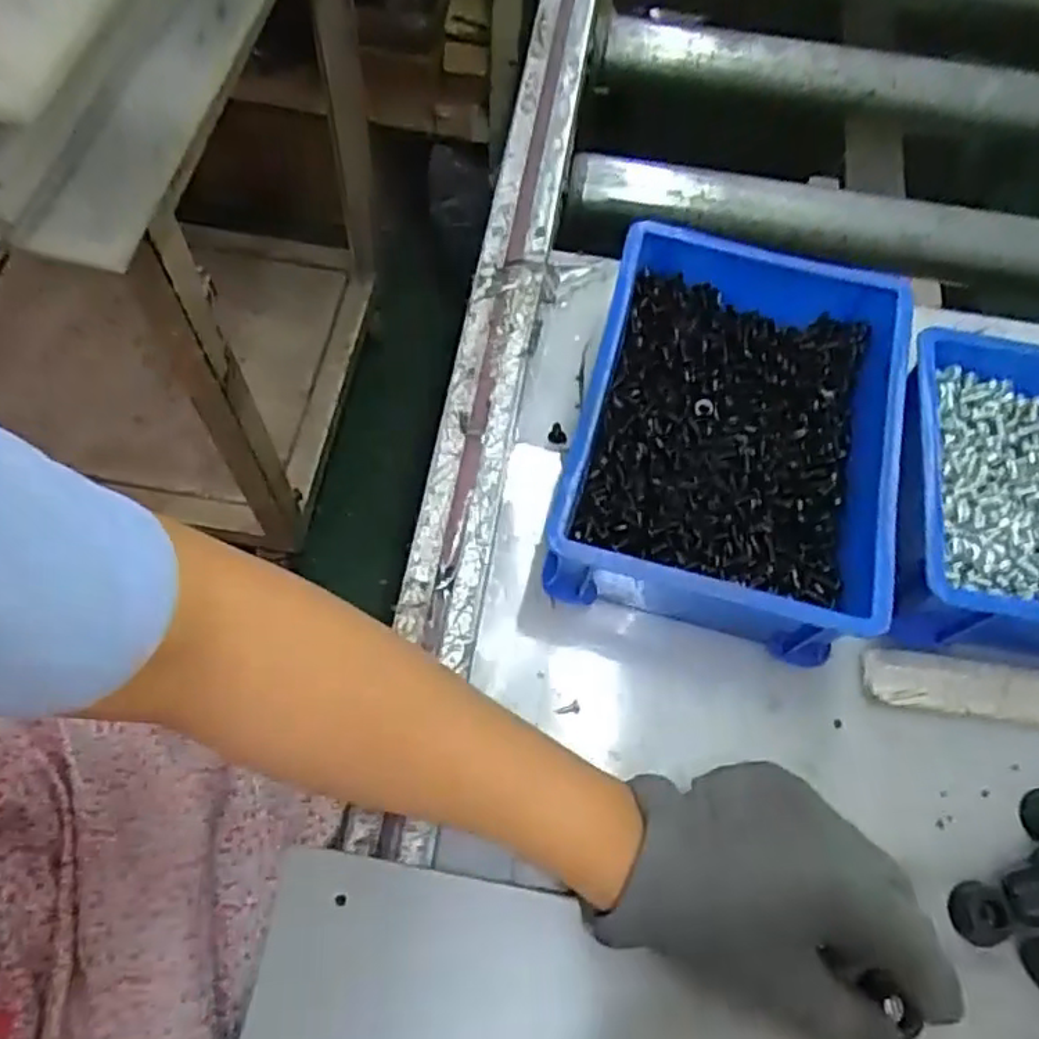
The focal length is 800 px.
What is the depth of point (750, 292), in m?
0.367
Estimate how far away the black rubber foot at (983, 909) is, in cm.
33.9
